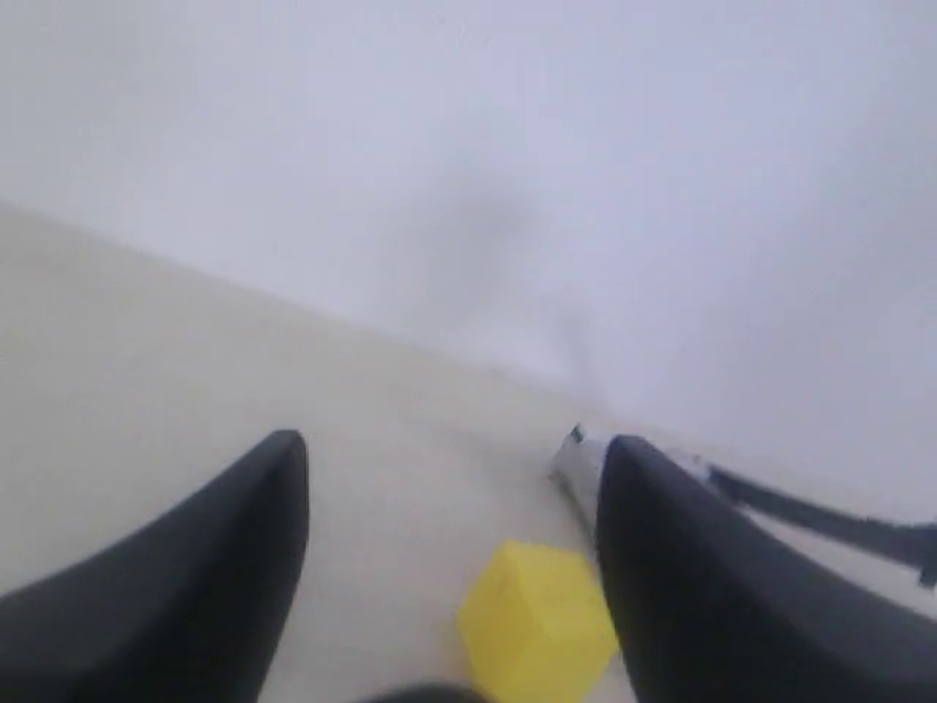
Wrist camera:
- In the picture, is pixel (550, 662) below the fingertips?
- Yes
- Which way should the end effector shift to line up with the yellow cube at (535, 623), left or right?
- Right
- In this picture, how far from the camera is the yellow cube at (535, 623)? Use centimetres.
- About 37.2 cm
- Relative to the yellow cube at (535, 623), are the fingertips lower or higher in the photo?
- Higher
